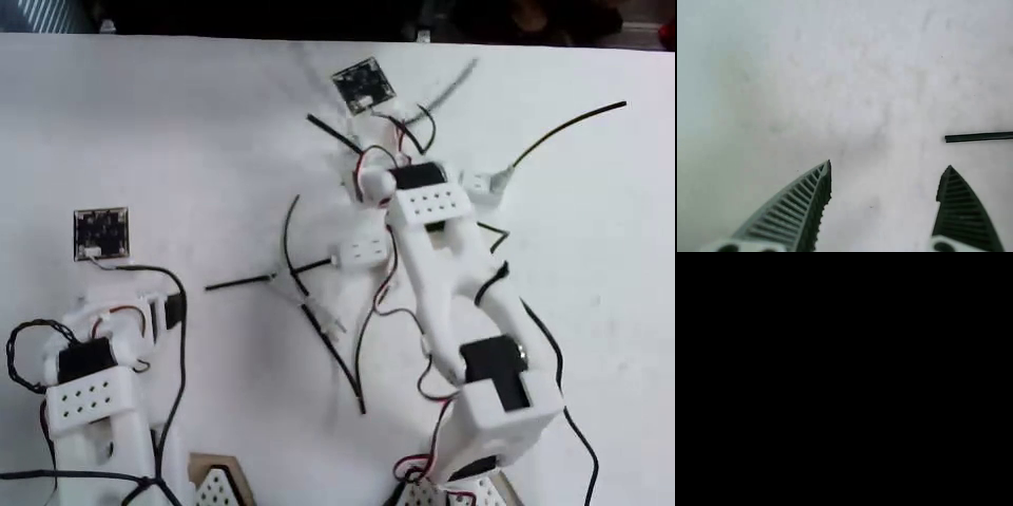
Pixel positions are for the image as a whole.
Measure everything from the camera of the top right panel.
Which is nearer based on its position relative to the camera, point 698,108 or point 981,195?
point 981,195

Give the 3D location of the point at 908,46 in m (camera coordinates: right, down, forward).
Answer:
(0.045, -0.049, 0.155)

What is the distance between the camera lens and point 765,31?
0.165m

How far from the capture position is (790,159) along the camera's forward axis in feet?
0.511

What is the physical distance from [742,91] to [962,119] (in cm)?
14.4

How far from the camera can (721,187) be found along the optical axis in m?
0.158

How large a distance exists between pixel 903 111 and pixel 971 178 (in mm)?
57

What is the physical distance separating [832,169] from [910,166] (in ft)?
0.160

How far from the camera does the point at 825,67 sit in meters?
0.159

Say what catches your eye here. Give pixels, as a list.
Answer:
- black cable (979, 136)

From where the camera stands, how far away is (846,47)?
159mm

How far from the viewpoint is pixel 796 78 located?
160mm

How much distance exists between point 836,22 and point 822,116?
64mm

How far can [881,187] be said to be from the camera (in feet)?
0.490

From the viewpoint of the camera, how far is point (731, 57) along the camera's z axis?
16.6 cm

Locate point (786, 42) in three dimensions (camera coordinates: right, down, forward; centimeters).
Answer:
(-3.6, -5.5, 16.3)
